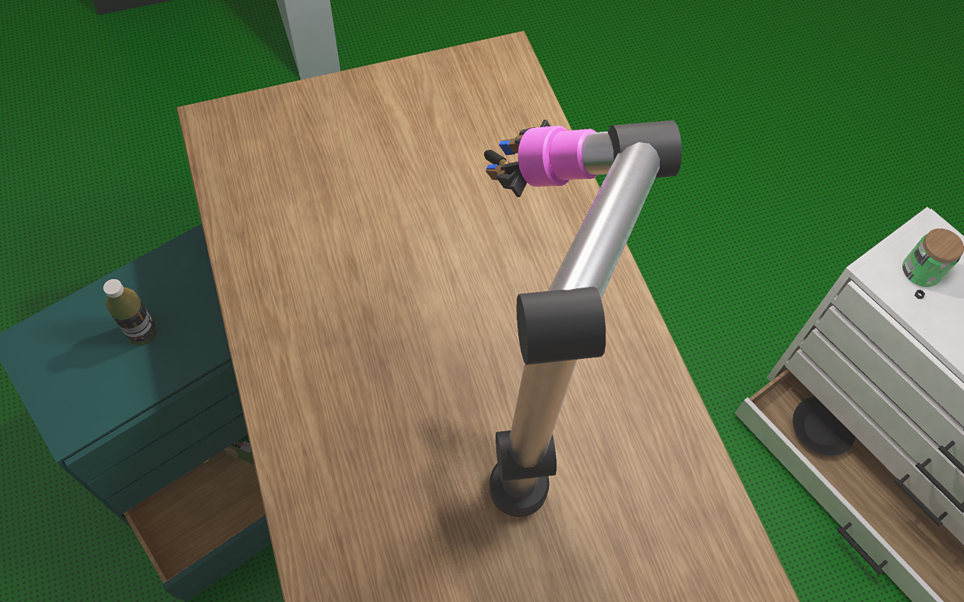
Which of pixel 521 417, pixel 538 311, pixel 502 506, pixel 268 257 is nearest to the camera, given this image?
pixel 538 311

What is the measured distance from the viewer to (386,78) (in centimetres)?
174.2

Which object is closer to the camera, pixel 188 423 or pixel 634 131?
pixel 634 131

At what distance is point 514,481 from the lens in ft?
4.111

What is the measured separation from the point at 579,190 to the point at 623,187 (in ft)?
2.158

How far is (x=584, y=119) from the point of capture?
2.681m

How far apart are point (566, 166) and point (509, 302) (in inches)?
17.15

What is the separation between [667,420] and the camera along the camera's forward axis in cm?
141.2

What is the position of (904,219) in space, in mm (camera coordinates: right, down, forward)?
(1183, -229, 2536)

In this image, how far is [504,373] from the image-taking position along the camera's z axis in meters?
1.444

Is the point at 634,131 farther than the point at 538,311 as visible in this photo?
Yes

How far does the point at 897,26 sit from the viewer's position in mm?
2908

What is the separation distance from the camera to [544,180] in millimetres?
1136

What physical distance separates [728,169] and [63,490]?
6.335 ft

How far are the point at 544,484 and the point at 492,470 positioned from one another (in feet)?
0.255

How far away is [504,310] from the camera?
4.922 feet

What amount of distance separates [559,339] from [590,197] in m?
0.838

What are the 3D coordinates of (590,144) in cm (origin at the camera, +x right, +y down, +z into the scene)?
(13.1, -18.9, 108.9)

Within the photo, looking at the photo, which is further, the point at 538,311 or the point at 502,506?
the point at 502,506

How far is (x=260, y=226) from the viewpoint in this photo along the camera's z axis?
5.142ft

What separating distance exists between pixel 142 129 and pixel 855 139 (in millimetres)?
2083

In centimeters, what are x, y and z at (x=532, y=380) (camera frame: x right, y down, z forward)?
(5.1, 8.1, 92.9)

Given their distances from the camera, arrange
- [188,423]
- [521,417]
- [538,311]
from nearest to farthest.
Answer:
[538,311] → [521,417] → [188,423]
